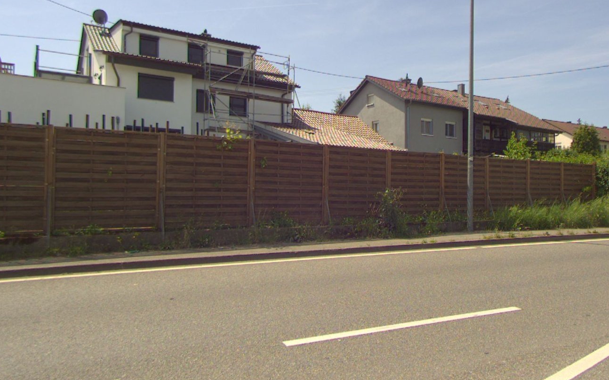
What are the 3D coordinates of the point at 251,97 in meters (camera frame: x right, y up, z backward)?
(-3.14, 5.27, -27.55)

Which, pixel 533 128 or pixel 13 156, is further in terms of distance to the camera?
pixel 533 128

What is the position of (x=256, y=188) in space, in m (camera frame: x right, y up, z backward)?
(-1.04, 0.03, -10.11)

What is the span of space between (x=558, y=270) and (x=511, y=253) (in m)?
1.66

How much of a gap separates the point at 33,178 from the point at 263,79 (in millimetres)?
20262

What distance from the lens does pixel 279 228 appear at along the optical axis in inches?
393

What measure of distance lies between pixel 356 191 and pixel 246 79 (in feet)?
55.3

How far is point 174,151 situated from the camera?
9179mm

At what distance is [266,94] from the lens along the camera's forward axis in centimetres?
2631

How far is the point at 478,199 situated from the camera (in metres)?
13.6

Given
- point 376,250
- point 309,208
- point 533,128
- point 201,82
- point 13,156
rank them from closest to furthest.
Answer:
point 13,156 → point 376,250 → point 309,208 → point 201,82 → point 533,128

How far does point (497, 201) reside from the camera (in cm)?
1389

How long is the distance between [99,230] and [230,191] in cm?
262

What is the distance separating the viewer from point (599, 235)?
1210 centimetres

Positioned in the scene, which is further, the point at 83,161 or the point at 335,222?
the point at 335,222

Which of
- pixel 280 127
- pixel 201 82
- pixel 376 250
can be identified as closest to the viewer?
pixel 376 250

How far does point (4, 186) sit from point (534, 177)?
1429cm

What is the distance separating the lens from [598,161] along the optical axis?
1627cm

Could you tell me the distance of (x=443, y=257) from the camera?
8615 millimetres

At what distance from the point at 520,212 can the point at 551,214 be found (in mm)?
1378

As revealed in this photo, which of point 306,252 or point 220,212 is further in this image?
point 220,212

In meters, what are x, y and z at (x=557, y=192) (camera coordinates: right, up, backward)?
(8.57, -0.10, -15.47)

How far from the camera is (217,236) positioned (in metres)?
9.35
